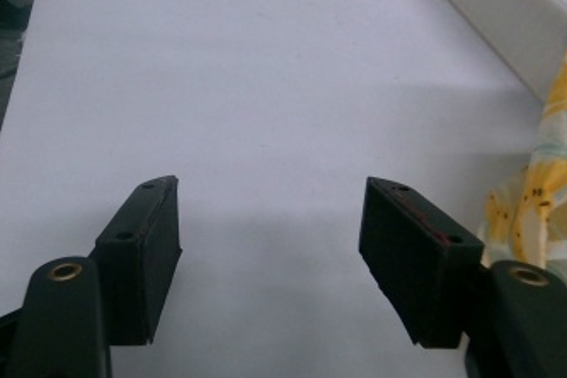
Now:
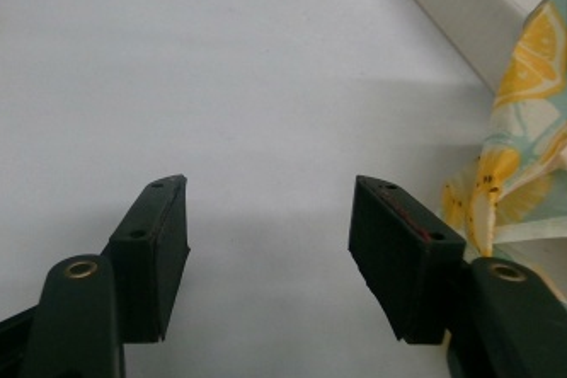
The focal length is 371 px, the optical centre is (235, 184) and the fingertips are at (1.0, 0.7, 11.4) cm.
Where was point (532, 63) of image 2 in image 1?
out of view
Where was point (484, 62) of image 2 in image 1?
[528, 67]
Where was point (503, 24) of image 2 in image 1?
[547, 26]
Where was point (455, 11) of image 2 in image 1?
[495, 13]
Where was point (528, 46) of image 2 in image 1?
out of view
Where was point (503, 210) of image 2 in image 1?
[555, 225]
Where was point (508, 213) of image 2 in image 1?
[561, 228]
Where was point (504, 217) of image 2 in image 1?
[557, 232]
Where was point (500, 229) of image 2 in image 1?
[552, 246]
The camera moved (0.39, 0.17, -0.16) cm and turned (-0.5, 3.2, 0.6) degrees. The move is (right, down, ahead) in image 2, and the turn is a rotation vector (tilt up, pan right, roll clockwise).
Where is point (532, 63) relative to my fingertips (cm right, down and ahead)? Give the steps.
Same point in image 1: out of view, so can't triangulate
Depth: about 11.9 cm
Right of the camera = (x - centre x) * depth / focal length = (532 - 235) * 11.9 / 371 = 9.5 cm
Down from the camera = (y - centre y) * depth / focal length = (63 - 184) * 11.9 / 371 = -3.9 cm
Offset = (right, down, depth) - fingertips = (9.5, -3.9, 11.9) - (1.0, 0.7, 11.4) = (8.5, -4.6, 0.5) cm
Between the fingers? no
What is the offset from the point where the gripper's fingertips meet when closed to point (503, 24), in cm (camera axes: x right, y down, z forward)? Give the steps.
Same point in image 1: (547, 26)
Lens distortion: small
With the camera's turn undone = (547, 26) rotated by (0.5, -3.2, -0.6) degrees = (513, 26)
Shift in x = 513 - 503 = 10 px
Pixels from centre = 513 - 235 = 278 px
Depth = (focal length * move right - pixels from centre * move ahead) / shift = (371 * 0.39 - 278 * (-0.16)) / 10 = (144.69 - (-44.48)) / 10 = 189.17 / 10 = 18.9 cm
Right of the camera: about 13.8 cm
Down from the camera: about -8.3 cm
Offset = (right, down, depth) - fingertips = (13.8, -8.3, 18.9) - (1.0, 0.7, 11.4) = (12.8, -9.0, 7.5) cm
Between the fingers? no
